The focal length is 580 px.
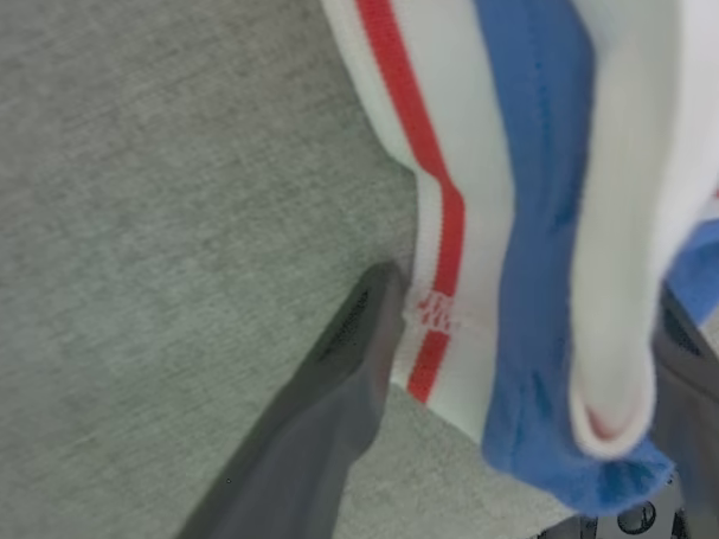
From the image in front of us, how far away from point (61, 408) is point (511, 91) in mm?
98

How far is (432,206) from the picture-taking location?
10.0cm

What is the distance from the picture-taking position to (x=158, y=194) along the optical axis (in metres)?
0.102

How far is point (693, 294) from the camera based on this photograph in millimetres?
104

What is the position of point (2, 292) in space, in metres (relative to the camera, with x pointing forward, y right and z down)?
(0.110, -0.059, 0.004)

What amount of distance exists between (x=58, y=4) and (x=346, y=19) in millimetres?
42

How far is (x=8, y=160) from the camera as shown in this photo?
3.99 inches

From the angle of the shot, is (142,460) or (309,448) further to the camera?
(142,460)

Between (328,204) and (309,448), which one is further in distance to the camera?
(328,204)

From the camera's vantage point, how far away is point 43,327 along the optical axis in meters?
0.113

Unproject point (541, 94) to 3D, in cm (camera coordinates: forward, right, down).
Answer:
(8.4, 2.7, -2.7)

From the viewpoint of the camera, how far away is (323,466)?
76 millimetres

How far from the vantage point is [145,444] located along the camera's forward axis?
0.399ft

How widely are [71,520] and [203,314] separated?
0.175 ft

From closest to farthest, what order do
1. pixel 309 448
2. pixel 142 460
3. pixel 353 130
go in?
pixel 309 448
pixel 353 130
pixel 142 460

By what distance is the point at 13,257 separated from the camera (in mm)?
108

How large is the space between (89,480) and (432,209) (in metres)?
0.085

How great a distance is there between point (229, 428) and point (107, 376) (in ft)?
0.077

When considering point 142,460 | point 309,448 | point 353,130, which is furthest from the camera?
point 142,460

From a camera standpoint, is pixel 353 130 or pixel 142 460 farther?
pixel 142 460

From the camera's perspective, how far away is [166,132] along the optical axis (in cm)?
9.8

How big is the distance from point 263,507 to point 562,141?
0.210ft

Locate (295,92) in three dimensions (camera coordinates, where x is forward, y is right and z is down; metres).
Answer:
(0.094, -0.010, -0.028)
